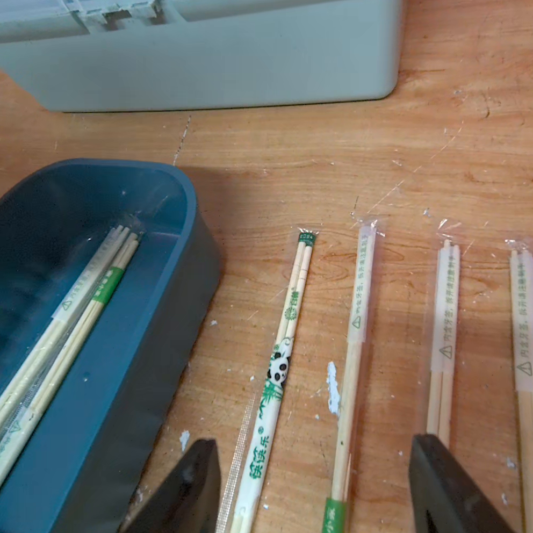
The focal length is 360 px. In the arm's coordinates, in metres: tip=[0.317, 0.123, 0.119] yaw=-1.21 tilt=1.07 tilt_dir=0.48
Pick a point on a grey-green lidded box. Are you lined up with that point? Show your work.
Grey-green lidded box: pixel (200, 58)
Going straight down, the gripper lands at: (361, 483)
Gap right in the picture: about -0.109 m
Gap up in the picture: about 0.285 m
Picture right, in the arm's axes = (cos(yaw), sin(yaw)) = (cos(-1.21), sin(-1.21)) = (0.353, -0.936)
Picture up, in the arm's axes = (-sin(yaw), cos(yaw)) = (0.936, 0.353)
Move = gap right * picture right + gap up * picture up = -0.109 * (0.353, -0.936) + 0.285 * (0.936, 0.353) = (0.228, 0.203) m
New position = tip + move = (0.317, 0.123) + (0.228, 0.203) = (0.545, 0.326) m
Length of the move = sqrt(0.228^2 + 0.203^2) = 0.305 m
Lined up (within 0.02 m)? 0.305 >= 0.02, so no
